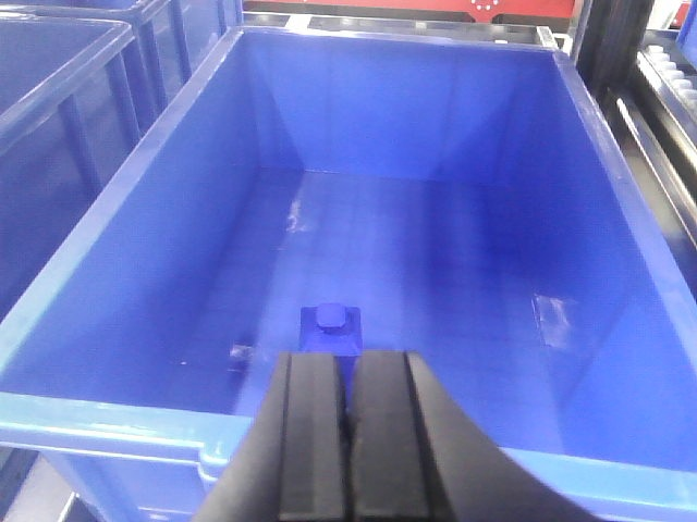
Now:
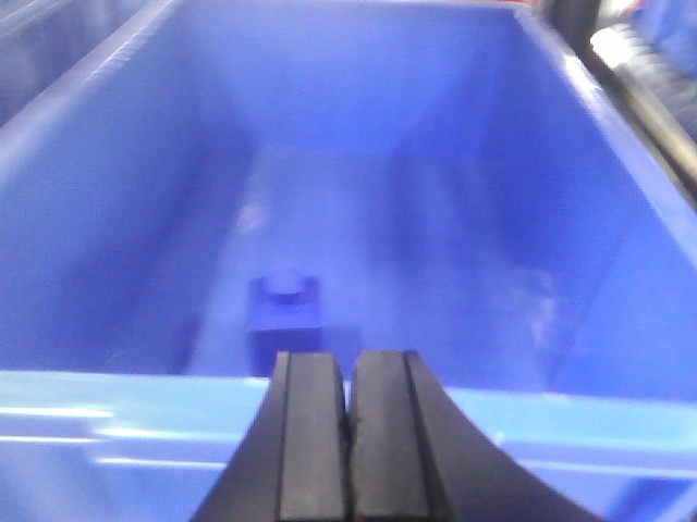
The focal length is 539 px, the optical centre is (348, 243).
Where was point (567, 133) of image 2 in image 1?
[589, 186]
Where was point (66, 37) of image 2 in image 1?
[139, 67]
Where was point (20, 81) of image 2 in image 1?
[101, 111]
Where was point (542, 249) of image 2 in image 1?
[562, 287]
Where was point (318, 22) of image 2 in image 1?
[365, 61]
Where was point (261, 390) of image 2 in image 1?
hidden
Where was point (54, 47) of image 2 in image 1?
[129, 77]
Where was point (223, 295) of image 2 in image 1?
[274, 312]
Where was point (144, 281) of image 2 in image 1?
[206, 296]
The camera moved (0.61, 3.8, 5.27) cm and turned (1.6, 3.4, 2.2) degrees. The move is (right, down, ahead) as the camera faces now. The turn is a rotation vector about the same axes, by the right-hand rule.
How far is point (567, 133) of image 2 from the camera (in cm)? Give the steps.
Same point in image 1: (589, 186)
Lens distortion: small
With the camera's turn undone = (589, 186) rotated by (-1.6, -3.4, -2.2) degrees = (549, 194)
Disparity in y = 194 - 133 = 61 px
Pixels from centre = 194 - 243 = -49 px
Depth = (focal length · move down - pixels from centre · move ahead) / disparity = (539 · 3.8 - (-49) · 5.27) / 61 = (2048.2 - (-258.23)) / 61 = 2306.43 / 61 = 37.8 cm
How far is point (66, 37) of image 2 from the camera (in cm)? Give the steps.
Same point in image 1: (139, 67)
Lens distortion: small
With the camera's turn undone = (139, 67) rotated by (-1.6, -3.4, -2.2) degrees = (97, 88)
Disparity in y = 88 - 37 = 51 px
Pixels from centre = 88 - 243 = -155 px
Depth = (focal length · move down - pixels from centre · move ahead) / disparity = (539 · 3.8 - (-155) · 5.27) / 51 = (2048.2 - (-816.85)) / 51 = 2865.05 / 51 = 56.2 cm
